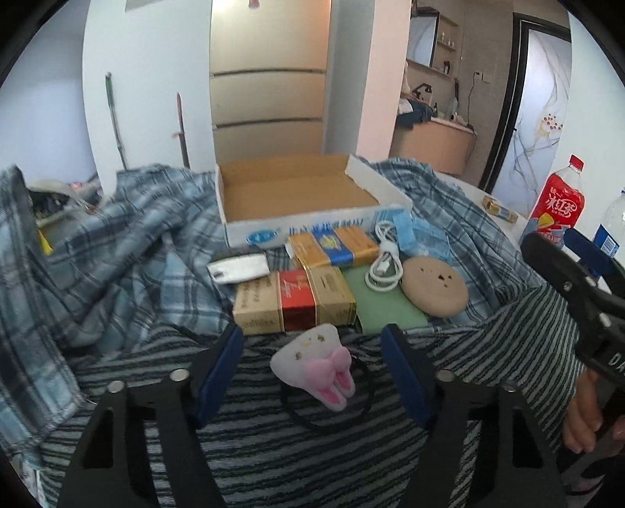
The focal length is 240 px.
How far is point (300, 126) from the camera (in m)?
1.016
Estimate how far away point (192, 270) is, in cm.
23.0
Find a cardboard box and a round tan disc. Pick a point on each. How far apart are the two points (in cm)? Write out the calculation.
Cardboard box: at (291, 300), depth ≈ 17.7 cm
Round tan disc: at (434, 288), depth ≈ 21.3 cm
Gap in the image plane ≈ 13.5 cm
Depth gap = 21.3 - 17.7 = 3.6 cm
Distance = √(gap in the image plane² + depth gap²) = √(13.5² + 3.6²) = 14.0 cm
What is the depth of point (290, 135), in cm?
103.4
